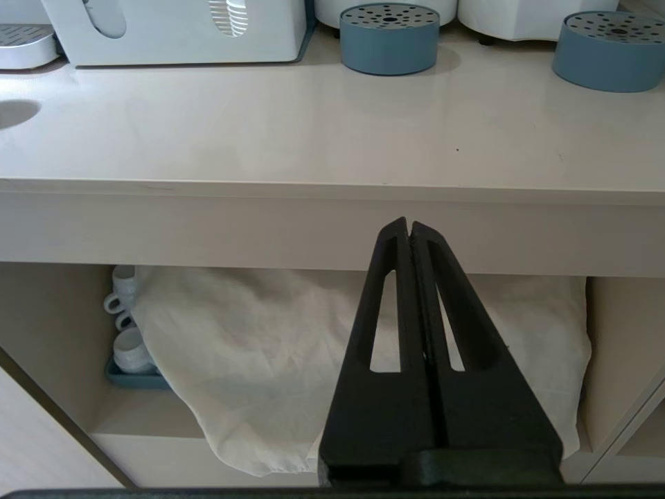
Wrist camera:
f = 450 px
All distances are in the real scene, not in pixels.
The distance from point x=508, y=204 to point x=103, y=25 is 19.3 inches.
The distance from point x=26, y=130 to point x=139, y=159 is 5.6 inches.
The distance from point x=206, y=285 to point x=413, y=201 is 17.3 inches.
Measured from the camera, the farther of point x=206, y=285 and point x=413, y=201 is point x=206, y=285.
